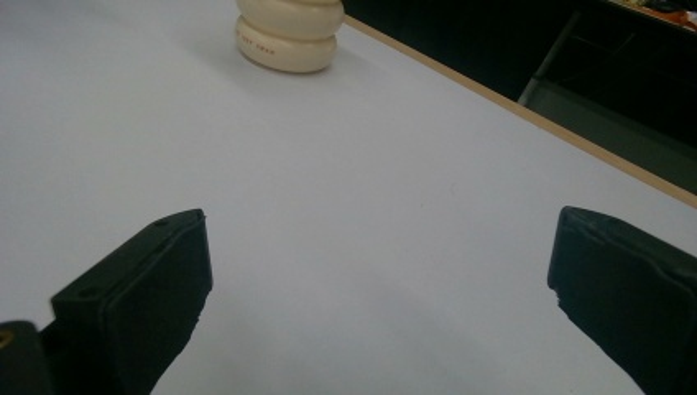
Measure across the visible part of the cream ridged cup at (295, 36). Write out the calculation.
Physical size ≈ 9.2 cm
Endpoints: (237, 36), (334, 36)
Apparent size = 334 - 237 = 97 px
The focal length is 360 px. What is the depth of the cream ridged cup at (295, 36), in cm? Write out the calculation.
Distance = focal length × physical size / apparent size = 360 × 9.2 / 97 = 34.1 cm
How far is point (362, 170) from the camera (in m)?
0.26
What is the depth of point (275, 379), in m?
0.14
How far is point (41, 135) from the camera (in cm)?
21.0
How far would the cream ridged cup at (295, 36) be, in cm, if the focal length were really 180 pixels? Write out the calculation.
Distance = focal length × physical size / apparent size = 180 × 9.2 / 97 = 17.1 cm
